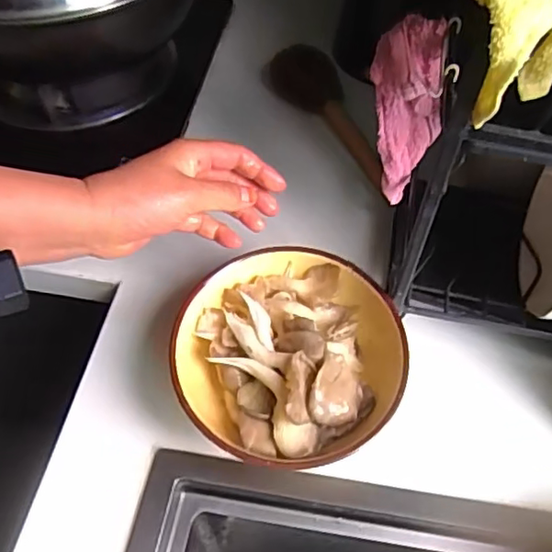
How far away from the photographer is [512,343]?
21.93 inches

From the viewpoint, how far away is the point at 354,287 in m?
0.509

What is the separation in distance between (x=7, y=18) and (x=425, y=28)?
357mm

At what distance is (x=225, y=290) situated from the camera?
1.705 ft

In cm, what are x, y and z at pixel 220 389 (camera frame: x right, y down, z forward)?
(-4.5, 9.3, 50.9)

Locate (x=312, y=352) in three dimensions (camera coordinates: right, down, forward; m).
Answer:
(0.029, 0.058, 0.463)

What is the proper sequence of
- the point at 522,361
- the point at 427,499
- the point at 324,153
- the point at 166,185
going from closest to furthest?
the point at 166,185 < the point at 427,499 < the point at 522,361 < the point at 324,153

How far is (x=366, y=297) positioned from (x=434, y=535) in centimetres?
20.0

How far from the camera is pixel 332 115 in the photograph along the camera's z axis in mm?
702

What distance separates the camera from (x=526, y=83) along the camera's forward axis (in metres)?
0.347

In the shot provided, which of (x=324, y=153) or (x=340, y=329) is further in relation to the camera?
(x=324, y=153)

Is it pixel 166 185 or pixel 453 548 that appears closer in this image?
pixel 166 185

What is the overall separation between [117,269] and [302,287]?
195mm

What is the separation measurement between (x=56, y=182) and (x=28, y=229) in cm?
3.4

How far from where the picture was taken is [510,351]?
1.823 ft

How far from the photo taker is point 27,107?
2.328ft

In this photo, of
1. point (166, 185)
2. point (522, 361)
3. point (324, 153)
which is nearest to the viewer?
point (166, 185)

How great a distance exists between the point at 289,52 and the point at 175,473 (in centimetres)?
50.1

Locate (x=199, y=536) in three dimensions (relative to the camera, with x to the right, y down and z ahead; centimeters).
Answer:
(-6.6, 22.8, 55.1)

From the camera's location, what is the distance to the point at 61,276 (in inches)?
23.64

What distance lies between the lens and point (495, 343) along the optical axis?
0.560m

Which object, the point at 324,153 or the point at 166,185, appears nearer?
the point at 166,185

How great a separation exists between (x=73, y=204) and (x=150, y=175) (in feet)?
0.169
